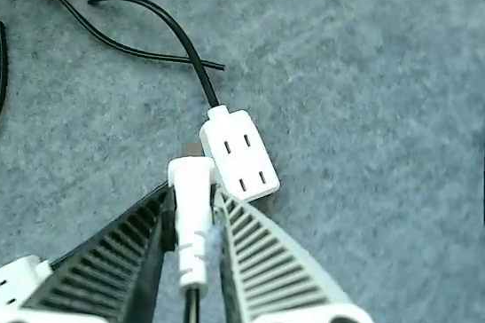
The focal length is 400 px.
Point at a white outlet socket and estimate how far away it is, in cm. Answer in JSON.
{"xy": [238, 153], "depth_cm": 23.4}
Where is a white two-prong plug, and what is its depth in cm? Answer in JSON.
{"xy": [191, 236], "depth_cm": 12.4}
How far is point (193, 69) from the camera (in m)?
0.268
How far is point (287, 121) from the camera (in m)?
0.246
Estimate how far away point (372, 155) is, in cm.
23.2
